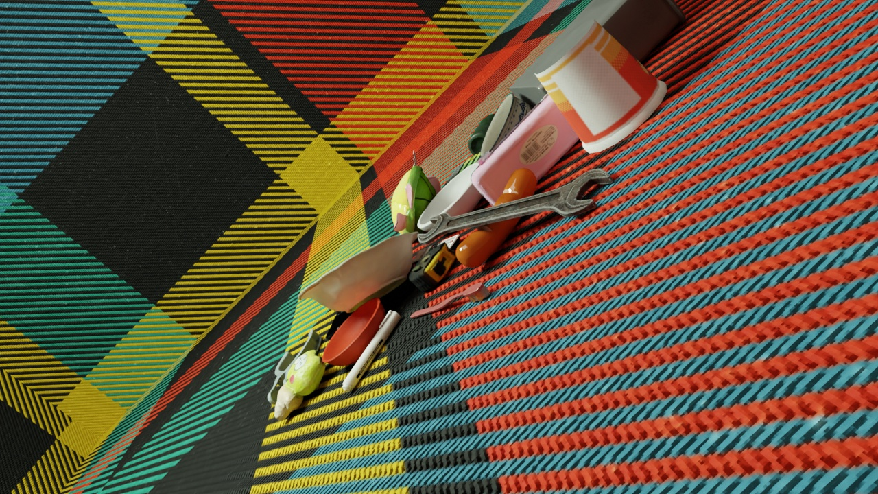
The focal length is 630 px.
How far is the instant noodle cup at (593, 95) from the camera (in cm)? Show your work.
Opposite edges: (562, 55), (637, 127)
Real size parallel to the image plane: about 13.0 cm
Size in pixels = sqrt((637 - 562)^2 + (127 - 55)^2) = 104 px
Distance = focal length * real size / size in pixels = 630 * 13.0 / 104 = 78.8 cm
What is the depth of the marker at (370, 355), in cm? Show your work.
Opposite edges: (396, 312), (344, 392)
Real size parallel to the image plane: about 13.1 cm
Size in pixels = sqrt((396 - 344)^2 + (392 - 312)^2) = 95 px
Distance = focal length * real size / size in pixels = 630 * 13.1 / 95 = 86.9 cm
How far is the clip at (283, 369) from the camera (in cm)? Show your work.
Opposite edges: (319, 334), (267, 399)
Real size parallel to the image plane: about 14.7 cm
Size in pixels = sqrt((319 - 267)^2 + (399 - 334)^2) = 83 px
Distance = focal length * real size / size in pixels = 630 * 14.7 / 83 = 111.6 cm
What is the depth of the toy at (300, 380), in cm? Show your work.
Opposite edges: (324, 363), (274, 415)
Real size parallel to the image plane: about 11.1 cm
Size in pixels = sqrt((324 - 274)^2 + (415 - 363)^2) = 72 px
Distance = focal length * real size / size in pixels = 630 * 11.1 / 72 = 97.1 cm
